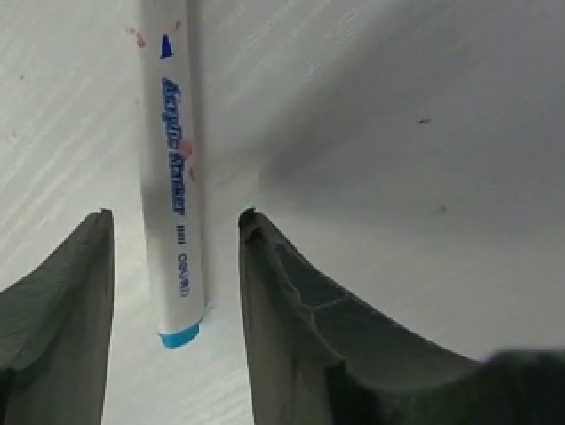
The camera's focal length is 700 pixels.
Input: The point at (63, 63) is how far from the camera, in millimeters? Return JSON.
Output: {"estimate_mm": 147}
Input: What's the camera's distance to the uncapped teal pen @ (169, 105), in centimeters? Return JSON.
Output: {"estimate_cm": 13.9}
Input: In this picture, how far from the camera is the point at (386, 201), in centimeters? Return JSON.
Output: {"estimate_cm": 15.1}
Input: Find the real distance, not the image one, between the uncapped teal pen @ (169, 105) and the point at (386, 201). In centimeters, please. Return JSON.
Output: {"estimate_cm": 5.0}
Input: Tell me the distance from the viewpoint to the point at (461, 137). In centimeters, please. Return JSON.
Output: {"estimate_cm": 14.0}
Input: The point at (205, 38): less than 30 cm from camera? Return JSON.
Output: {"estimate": true}
